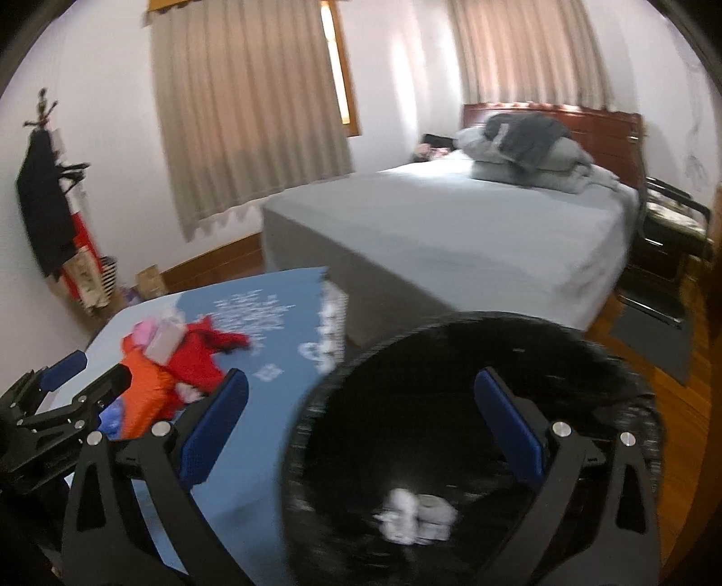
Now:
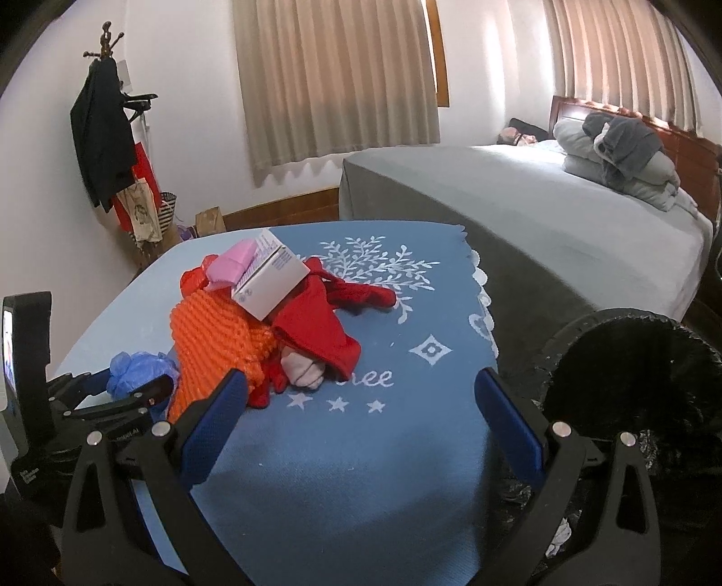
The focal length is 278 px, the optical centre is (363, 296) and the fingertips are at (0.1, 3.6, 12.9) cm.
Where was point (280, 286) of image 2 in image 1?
[168, 345]
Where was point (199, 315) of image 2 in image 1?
[133, 366]
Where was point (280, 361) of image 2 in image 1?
[175, 388]
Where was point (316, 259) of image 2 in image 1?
[209, 316]
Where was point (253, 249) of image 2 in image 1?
[154, 322]
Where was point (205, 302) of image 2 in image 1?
[136, 357]
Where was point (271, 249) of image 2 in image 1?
[161, 319]
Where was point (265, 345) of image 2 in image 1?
[168, 380]
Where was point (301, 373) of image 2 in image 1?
[186, 395]
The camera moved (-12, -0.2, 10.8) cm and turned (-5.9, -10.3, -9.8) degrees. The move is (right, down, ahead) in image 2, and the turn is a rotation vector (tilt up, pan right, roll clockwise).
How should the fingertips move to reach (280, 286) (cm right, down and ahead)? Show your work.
Same point in image 1: (168, 345)
Lens distortion: too large to triangulate
Depth by eye ≈ 19.6 cm
Right of the camera ≈ -6.1 cm
Down from the camera ≈ -0.7 cm
Offset = (right, down, depth) - fingertips = (-6.1, -0.7, 19.6) - (0.1, 3.6, 12.9) = (-6.2, -4.3, 6.7) cm
Between the fingers? no
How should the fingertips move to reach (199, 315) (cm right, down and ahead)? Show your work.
Same point in image 1: (133, 366)
Lens distortion: too large to triangulate
Depth by eye ≈ 22.2 cm
Right of the camera ≈ -15.0 cm
Down from the camera ≈ 1.8 cm
Offset = (right, down, depth) - fingertips = (-15.0, 1.8, 22.2) - (0.1, 3.6, 12.9) = (-15.1, -1.8, 9.3) cm
Between the fingers? no
